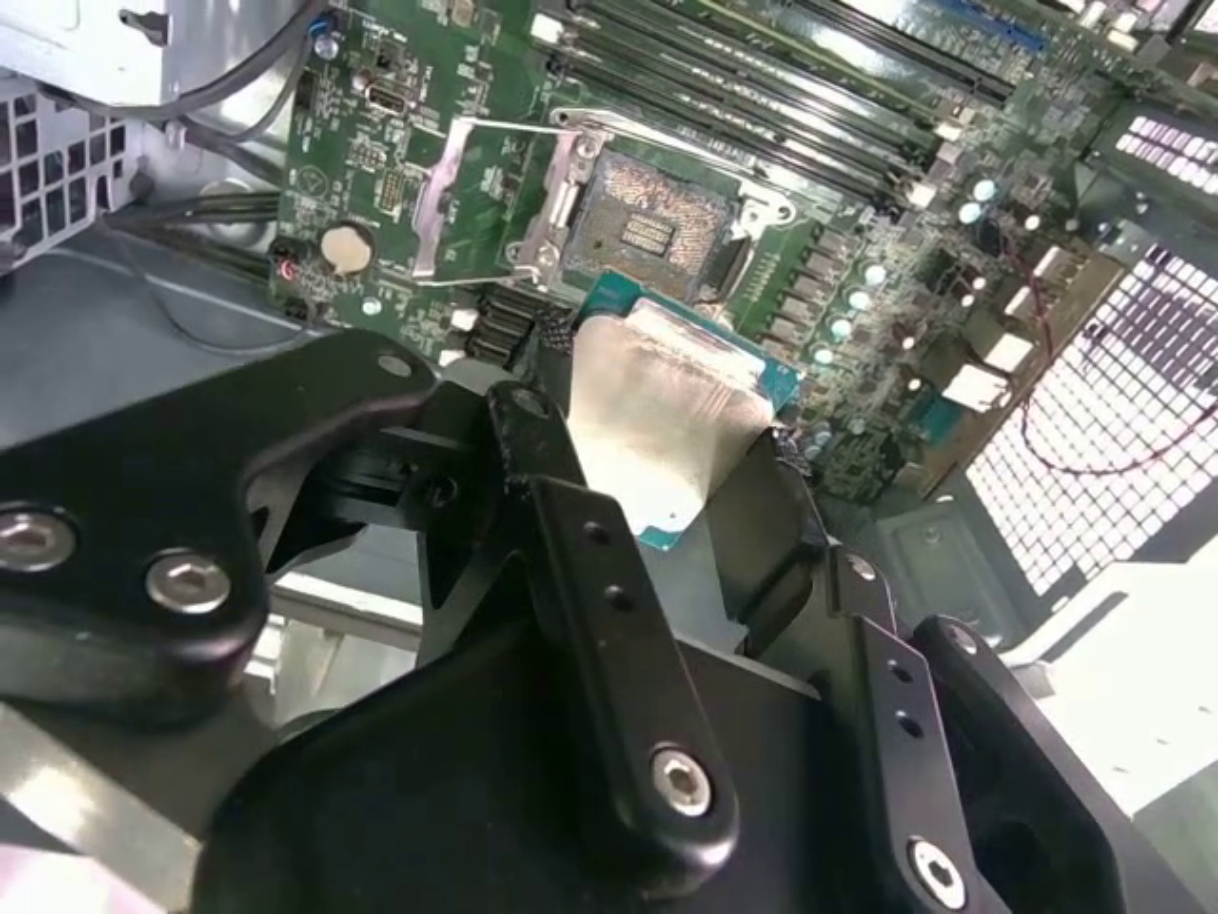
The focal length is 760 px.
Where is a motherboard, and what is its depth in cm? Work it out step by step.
Position in the image: (847, 181)
Opposite edges: (273, 251), (1097, 251)
Span in pixels = 1097 - 273 = 824 px
Real span ≈ 32.4 cm
Distance = focal length · real span / span in pixels = 760 · 32.4 / 824 = 29.9 cm
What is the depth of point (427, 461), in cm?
10.4
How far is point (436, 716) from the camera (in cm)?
6.6
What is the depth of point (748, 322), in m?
0.33
